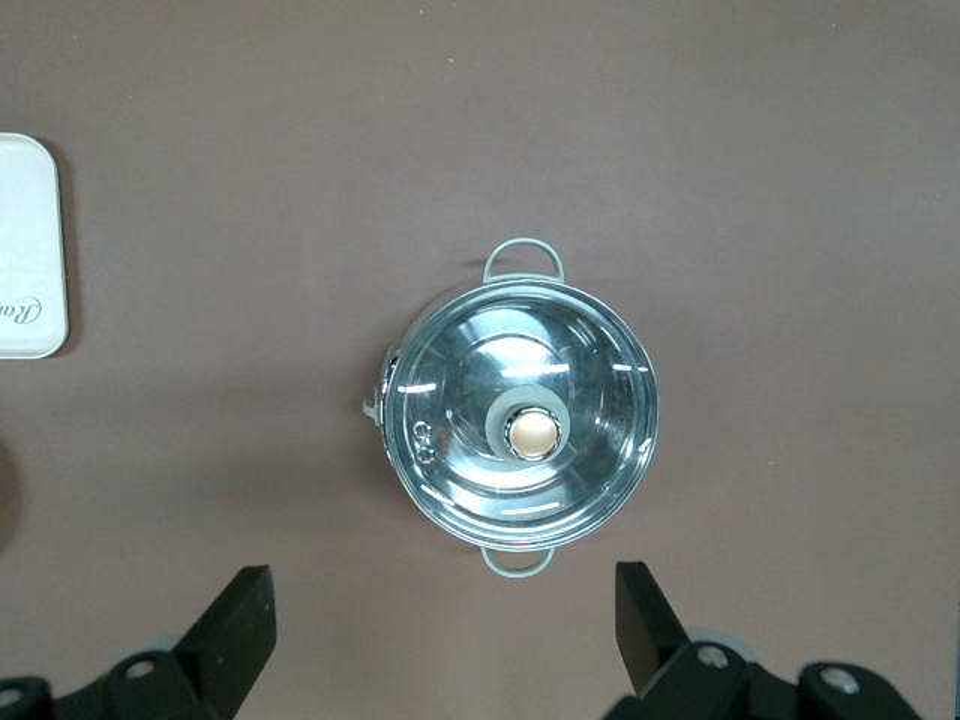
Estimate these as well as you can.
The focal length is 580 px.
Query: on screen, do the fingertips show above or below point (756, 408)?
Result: Below.
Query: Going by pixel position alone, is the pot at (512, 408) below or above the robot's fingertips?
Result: Above.
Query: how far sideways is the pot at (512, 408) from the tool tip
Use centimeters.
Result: Right 3.6 centimetres.
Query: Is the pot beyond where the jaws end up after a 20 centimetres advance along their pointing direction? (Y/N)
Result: Y.
